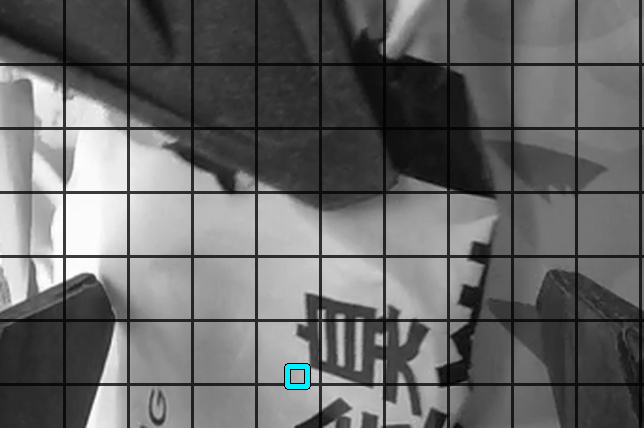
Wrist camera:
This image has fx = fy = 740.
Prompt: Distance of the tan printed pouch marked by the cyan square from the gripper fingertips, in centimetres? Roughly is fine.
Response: My estimate: 3 centimetres.

